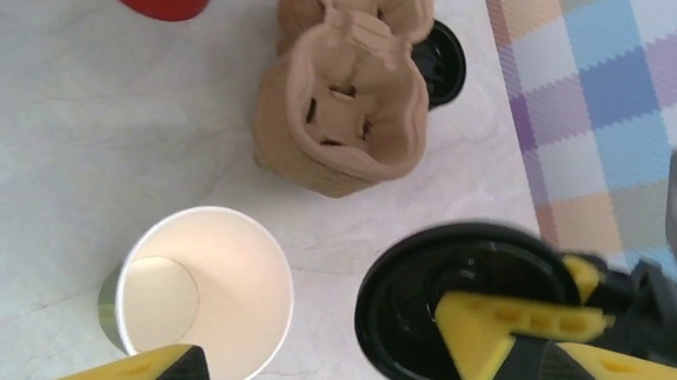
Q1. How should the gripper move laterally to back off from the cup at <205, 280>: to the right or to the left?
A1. right

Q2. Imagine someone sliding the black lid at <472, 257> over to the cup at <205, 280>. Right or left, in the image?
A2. left

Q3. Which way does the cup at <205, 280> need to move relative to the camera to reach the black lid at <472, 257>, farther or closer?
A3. closer

